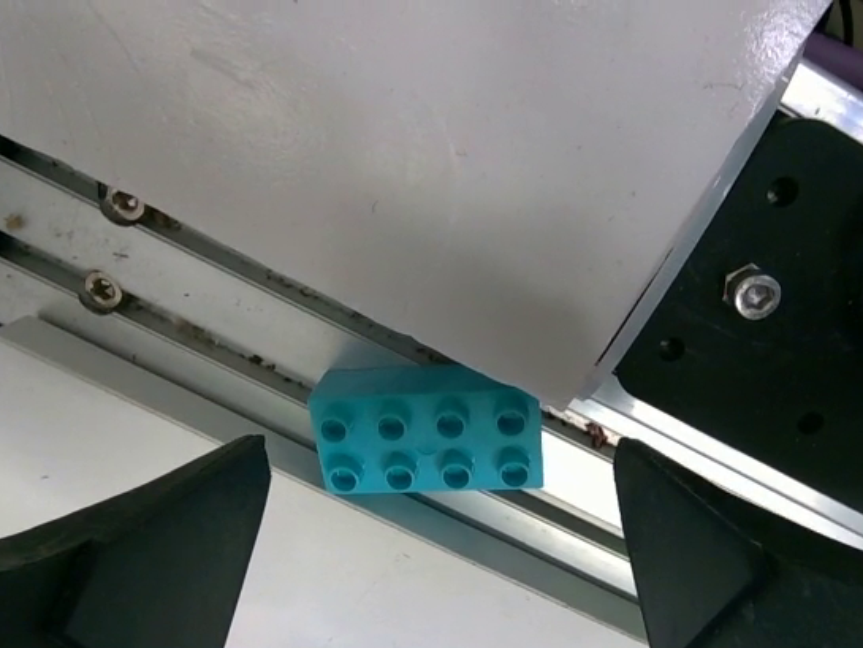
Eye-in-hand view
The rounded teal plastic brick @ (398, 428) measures 0.034 meters across.
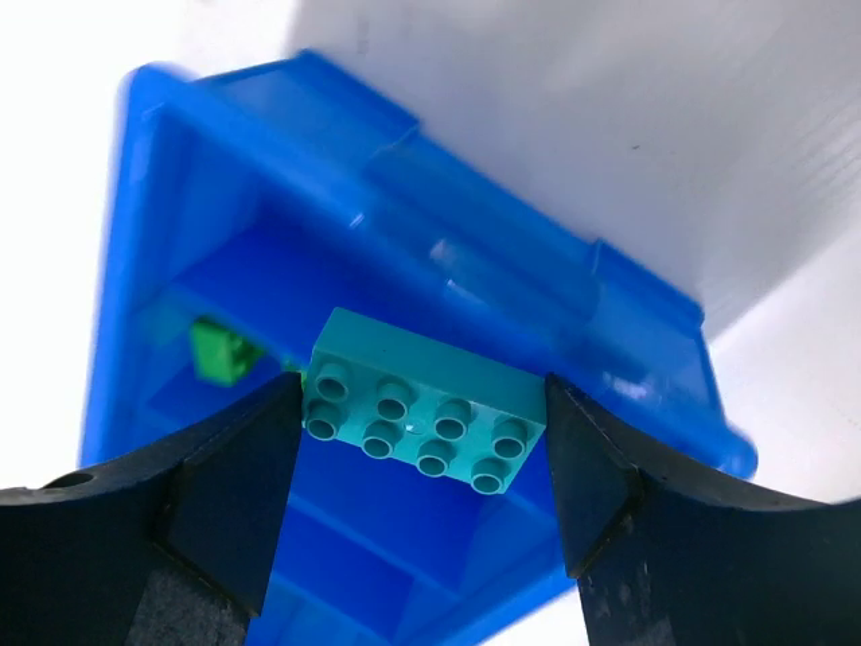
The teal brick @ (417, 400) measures 0.035 meters across.
